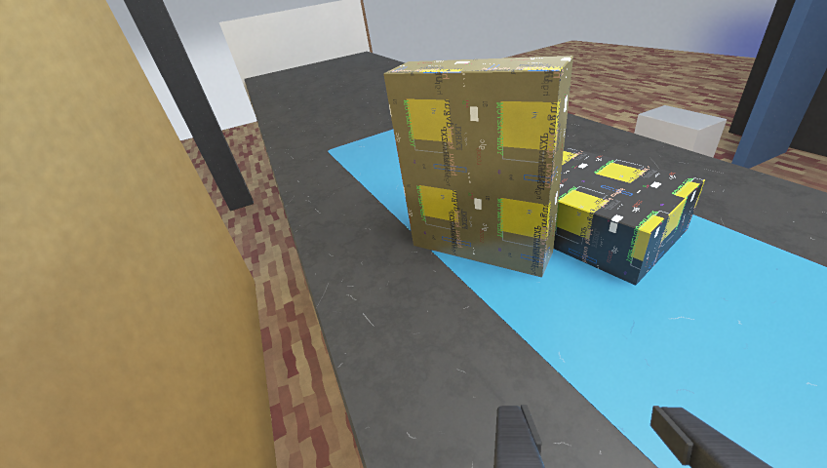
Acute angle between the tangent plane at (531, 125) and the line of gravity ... 0 deg
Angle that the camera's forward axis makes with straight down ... 55 deg
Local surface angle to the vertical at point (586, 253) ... 0 deg
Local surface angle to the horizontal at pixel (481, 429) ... 0 deg
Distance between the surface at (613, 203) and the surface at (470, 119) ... 6 in
